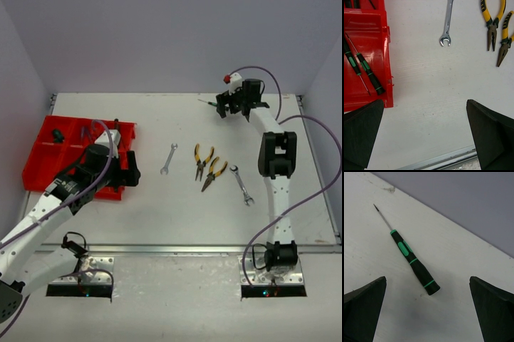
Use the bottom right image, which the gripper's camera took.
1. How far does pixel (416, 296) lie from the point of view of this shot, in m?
0.184 m
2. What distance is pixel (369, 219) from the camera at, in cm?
19.3 cm
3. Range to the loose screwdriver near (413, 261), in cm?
17.8 cm
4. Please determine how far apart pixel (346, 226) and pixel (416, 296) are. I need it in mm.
133 mm
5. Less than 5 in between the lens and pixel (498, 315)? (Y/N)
Y
